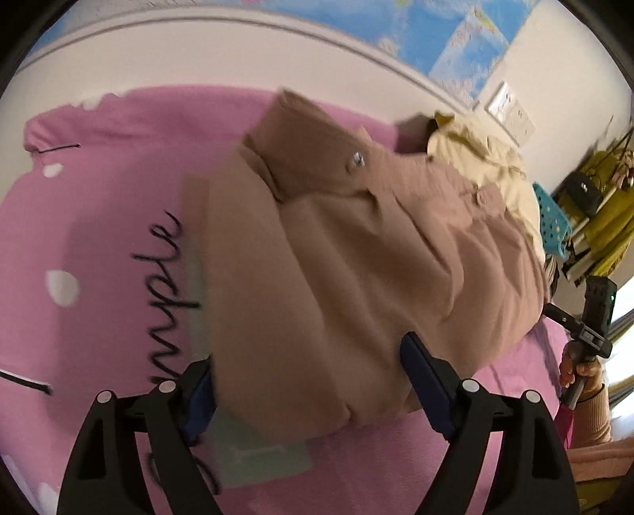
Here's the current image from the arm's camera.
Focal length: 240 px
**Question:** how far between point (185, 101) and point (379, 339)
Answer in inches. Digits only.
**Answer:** 13

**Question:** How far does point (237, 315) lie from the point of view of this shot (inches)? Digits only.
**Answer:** 4

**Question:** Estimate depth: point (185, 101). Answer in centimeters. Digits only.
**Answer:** 21

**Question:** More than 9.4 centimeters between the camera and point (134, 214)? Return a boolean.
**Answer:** True

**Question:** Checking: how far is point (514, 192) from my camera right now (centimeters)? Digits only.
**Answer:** 36

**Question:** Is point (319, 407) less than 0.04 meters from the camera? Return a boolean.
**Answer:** False

